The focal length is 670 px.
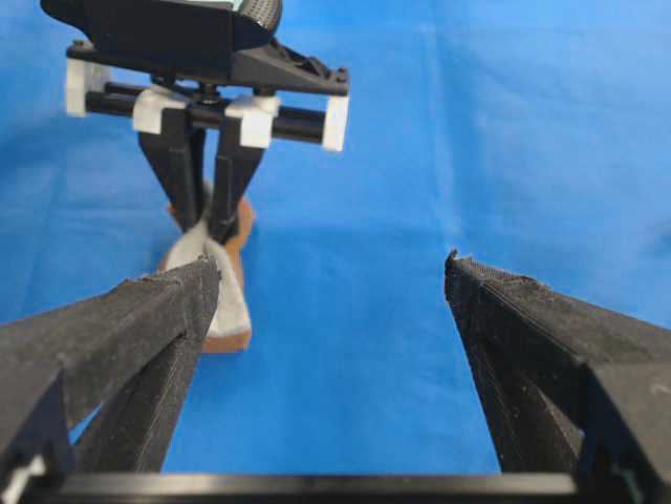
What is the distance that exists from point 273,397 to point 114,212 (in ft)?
0.546

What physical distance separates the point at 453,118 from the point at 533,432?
37.9 centimetres

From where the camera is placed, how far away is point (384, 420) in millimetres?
363

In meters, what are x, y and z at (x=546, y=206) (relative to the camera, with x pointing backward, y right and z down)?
(-0.436, 0.146, -0.027)

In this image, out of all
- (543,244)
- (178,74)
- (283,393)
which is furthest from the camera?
(543,244)

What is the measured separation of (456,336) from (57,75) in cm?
35.4

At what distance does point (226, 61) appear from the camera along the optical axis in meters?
0.279

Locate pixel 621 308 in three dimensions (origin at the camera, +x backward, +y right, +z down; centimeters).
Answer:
(-39.4, 17.6, 3.6)

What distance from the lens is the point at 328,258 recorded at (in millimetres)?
418

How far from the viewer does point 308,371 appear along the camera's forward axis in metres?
0.379

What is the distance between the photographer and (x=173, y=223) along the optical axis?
1.423 feet

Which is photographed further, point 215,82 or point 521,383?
point 215,82

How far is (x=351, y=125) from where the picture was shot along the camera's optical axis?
47.6cm

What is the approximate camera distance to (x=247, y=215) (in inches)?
16.71

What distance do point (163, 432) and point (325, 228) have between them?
0.999ft

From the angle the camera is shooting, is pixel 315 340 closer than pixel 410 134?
Yes

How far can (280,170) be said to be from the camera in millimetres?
455

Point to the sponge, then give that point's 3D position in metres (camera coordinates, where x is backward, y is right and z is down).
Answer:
(232,305), at (-0.359, -0.049, 0.031)
